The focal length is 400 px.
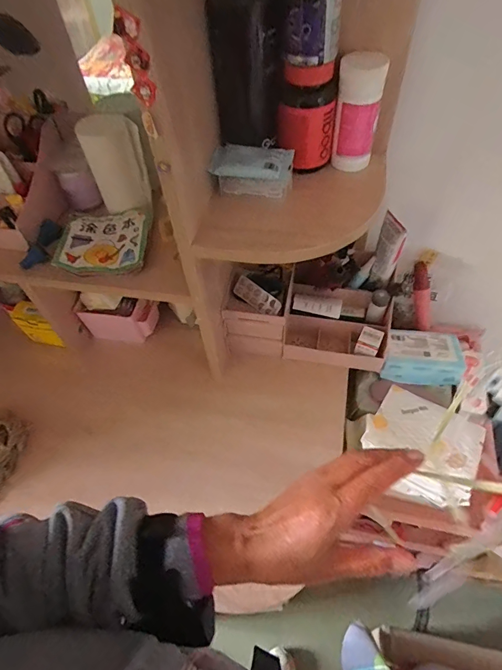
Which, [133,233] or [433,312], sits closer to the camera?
[133,233]

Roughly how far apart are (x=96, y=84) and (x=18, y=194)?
1961 mm

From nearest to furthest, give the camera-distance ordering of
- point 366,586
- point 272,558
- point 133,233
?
point 272,558
point 133,233
point 366,586

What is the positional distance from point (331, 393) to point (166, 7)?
560mm

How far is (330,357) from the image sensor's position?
0.723m

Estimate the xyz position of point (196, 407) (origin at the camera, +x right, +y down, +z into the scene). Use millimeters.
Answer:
(-100, 131, 723)

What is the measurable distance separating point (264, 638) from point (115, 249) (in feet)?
3.708

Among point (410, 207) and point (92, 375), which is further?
point (92, 375)

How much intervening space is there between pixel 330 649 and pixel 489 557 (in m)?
0.508

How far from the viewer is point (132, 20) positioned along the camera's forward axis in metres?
0.298

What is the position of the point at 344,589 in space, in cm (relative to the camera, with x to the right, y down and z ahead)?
(26.6, 72.4, 113.7)

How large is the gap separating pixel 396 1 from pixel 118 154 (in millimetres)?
426

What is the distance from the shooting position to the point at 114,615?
0.285 metres

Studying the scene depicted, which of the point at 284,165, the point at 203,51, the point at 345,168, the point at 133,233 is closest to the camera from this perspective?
the point at 203,51

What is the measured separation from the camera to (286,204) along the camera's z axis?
0.543 m

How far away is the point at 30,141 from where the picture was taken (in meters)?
0.601

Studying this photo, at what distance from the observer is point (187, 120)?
41.3 centimetres

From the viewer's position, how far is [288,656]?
1.071 meters

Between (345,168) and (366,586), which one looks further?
(366,586)

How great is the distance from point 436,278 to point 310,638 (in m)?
1.035

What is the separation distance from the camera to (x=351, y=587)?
1144 mm

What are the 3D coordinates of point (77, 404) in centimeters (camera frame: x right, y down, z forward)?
(-34.2, 13.6, 78.4)

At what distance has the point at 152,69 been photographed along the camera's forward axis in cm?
32.7
